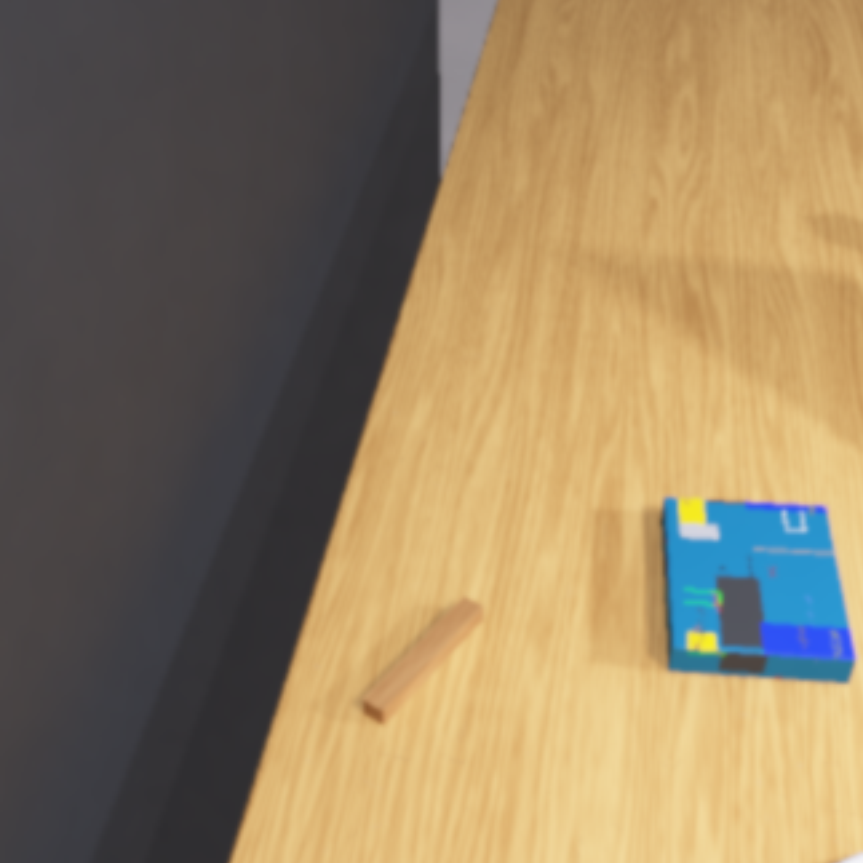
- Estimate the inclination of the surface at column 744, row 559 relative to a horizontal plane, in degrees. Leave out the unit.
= 0
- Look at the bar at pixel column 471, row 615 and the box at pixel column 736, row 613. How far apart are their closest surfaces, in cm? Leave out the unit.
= 9.7
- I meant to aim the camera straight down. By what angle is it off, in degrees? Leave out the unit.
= 51
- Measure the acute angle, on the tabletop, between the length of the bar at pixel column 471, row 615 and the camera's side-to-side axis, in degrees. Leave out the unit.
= 54
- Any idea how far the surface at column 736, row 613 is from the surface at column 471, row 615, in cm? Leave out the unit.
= 13.7
